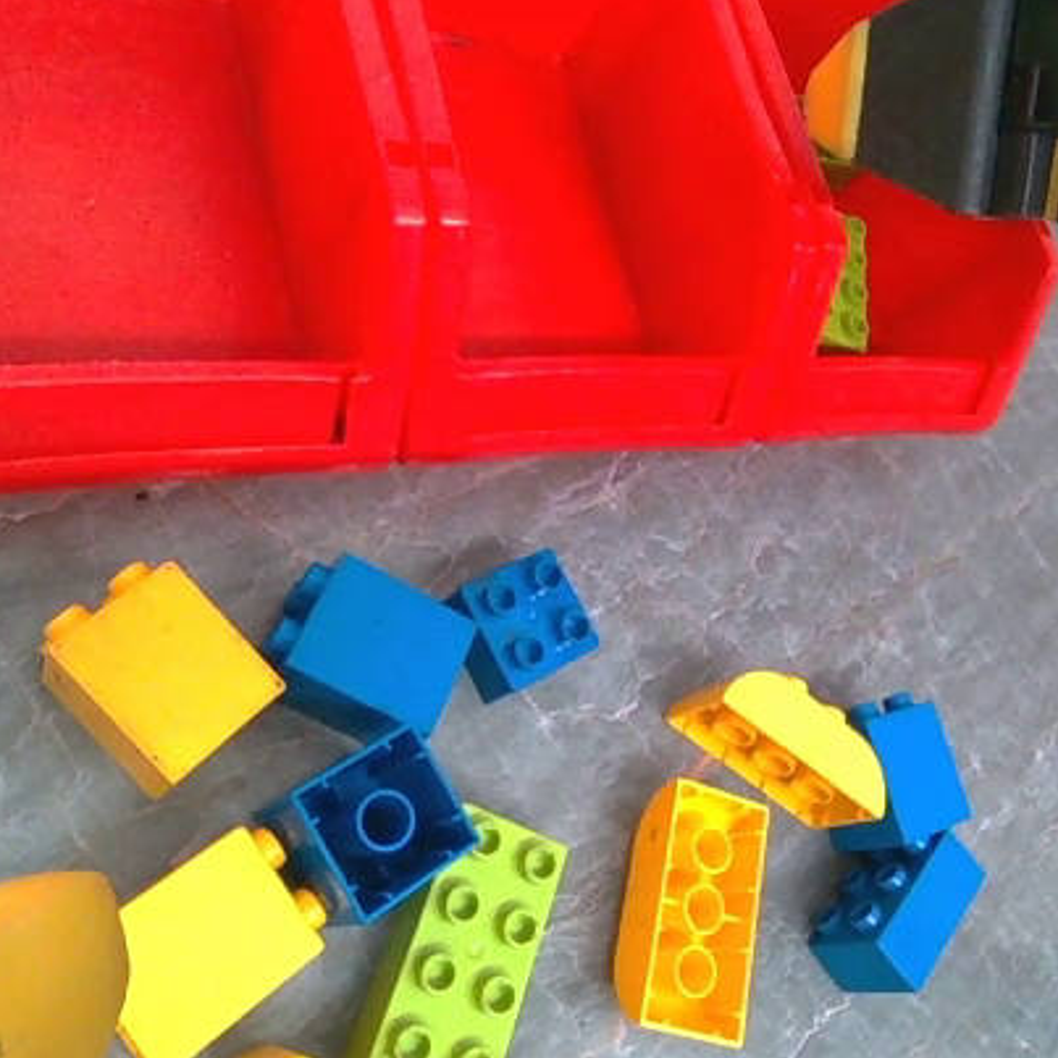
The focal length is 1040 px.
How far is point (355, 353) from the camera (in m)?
0.26
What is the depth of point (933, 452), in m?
0.42
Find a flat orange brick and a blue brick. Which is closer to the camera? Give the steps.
Flat orange brick: at (691, 904), depth ≈ 28.2 cm
Blue brick: at (368, 644), depth ≈ 24.5 cm
Depths: 24.5 < 28.2
Answer: blue brick
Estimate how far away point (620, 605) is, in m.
0.32
